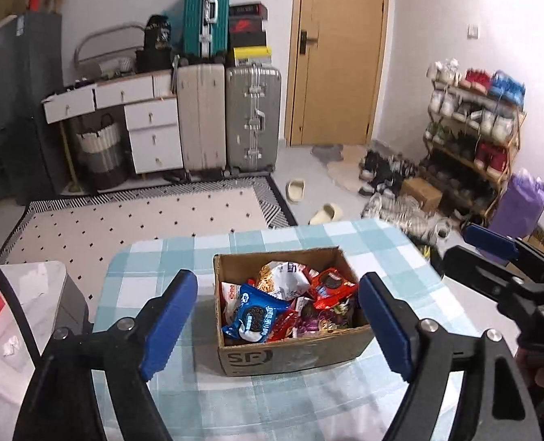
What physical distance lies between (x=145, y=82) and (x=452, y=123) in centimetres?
209.3

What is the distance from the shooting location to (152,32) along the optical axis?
42.13 inches

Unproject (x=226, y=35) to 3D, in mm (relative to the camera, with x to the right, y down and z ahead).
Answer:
(-293, -1145, 1234)

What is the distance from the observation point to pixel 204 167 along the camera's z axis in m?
1.644

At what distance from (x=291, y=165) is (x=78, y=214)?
1625 millimetres

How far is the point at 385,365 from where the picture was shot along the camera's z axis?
29.7cm

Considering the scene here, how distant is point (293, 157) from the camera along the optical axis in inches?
82.53

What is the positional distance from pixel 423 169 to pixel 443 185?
0.232m

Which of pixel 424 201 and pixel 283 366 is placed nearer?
pixel 283 366

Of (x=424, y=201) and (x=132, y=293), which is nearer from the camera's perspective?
(x=132, y=293)

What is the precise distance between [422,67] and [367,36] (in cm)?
61.8

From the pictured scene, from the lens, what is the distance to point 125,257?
0.450 meters

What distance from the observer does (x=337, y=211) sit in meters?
1.381

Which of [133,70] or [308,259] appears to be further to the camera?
[133,70]

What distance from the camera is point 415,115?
6.185 ft

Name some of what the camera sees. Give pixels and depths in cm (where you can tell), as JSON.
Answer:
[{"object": "dotted rug", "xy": [143, 216], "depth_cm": 131.3}, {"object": "white bag", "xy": [285, 277], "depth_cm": 31.8}, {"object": "red pack", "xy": [332, 283], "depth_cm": 32.8}, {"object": "open cardboard box", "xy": [285, 358], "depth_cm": 25.7}, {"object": "blue cookie pack", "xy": [254, 313], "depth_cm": 28.6}, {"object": "low white side table", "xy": [33, 289]}]

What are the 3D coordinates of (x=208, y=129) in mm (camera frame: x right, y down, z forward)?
(-408, -579, 1497)

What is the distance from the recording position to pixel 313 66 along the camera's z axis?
1.890 m
